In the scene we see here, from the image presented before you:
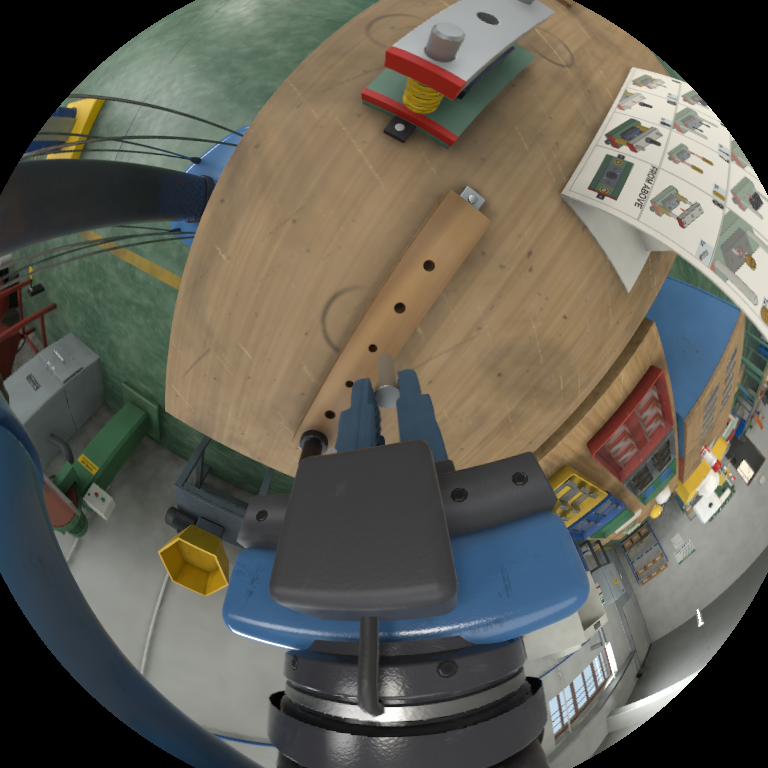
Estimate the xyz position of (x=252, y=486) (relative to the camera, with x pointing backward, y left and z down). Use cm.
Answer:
(-176.0, 104.8, 81.7)

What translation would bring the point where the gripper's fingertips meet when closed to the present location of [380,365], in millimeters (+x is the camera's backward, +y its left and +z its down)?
(-24, 5, -19)

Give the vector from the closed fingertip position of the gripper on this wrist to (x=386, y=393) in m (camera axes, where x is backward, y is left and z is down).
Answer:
(0.005, 0.001, 0.000)

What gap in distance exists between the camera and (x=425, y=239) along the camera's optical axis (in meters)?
0.21

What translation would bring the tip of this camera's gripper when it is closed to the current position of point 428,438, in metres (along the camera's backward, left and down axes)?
(0.061, -0.015, 0.015)

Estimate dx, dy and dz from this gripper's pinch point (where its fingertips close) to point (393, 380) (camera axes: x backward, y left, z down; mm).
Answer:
(-4, -3, -8)

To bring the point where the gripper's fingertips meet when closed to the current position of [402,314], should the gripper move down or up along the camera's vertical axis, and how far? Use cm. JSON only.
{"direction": "up", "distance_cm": 7.3}

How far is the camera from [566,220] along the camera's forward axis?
0.21 metres

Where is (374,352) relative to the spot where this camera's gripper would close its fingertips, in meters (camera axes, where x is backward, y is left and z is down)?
(-0.106, 0.012, -0.038)

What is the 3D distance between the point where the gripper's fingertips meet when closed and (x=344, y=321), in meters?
0.14

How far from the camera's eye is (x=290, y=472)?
1.293 feet

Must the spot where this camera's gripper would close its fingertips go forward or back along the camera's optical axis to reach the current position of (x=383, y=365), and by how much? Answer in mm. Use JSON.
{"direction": "forward", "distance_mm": 21}

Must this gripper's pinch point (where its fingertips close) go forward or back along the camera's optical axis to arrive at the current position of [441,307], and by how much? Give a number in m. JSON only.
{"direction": "forward", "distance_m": 0.107}

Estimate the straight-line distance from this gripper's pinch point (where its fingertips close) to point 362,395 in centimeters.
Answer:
2.6

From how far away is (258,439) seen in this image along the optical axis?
0.35 meters

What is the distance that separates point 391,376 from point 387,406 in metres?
0.02

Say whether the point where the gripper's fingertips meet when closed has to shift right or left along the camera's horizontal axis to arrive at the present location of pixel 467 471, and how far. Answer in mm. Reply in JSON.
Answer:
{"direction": "right", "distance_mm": 21}

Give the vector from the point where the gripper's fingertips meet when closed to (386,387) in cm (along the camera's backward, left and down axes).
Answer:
(0.8, 0.1, -0.4)

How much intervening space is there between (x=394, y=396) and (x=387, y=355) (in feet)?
0.16
